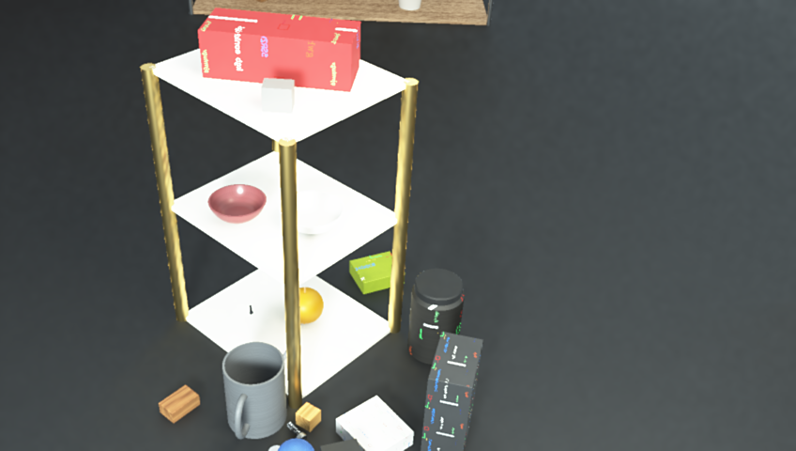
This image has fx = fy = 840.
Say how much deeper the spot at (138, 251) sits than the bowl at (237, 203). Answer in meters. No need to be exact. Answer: about 0.3 m
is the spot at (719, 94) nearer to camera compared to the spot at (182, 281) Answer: no
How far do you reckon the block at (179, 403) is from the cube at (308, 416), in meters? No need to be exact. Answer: about 0.2 m
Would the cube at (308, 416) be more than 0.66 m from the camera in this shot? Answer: yes
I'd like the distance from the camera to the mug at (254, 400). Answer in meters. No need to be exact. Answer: about 1.2 m
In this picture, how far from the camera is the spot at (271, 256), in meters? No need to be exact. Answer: about 1.2 m
